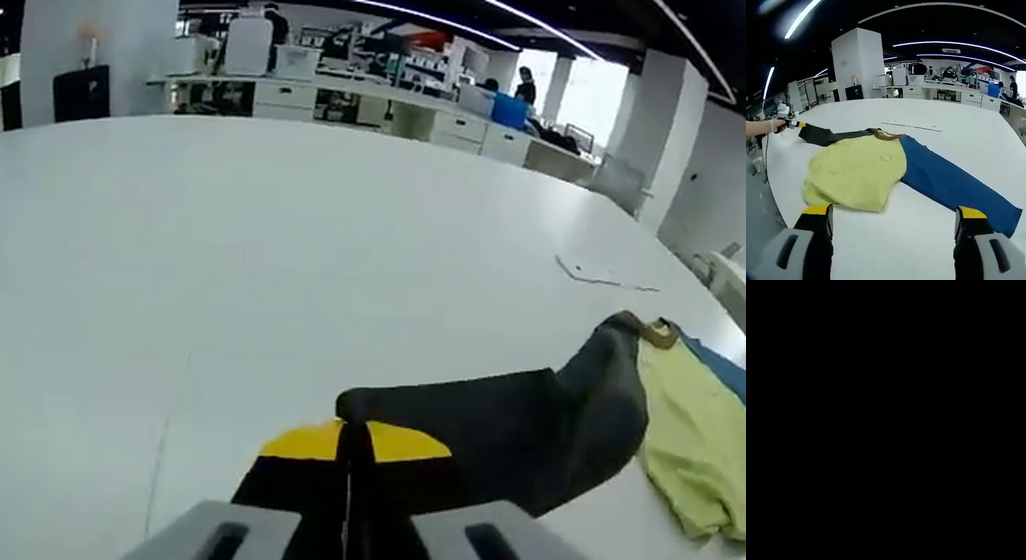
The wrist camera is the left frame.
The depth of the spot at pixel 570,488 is 17.4 cm.
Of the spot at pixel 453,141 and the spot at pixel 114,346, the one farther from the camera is the spot at pixel 453,141.
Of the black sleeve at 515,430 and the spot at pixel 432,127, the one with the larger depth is the spot at pixel 432,127.
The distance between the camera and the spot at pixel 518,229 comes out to 52.0 cm.
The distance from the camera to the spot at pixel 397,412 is 20.5 cm.
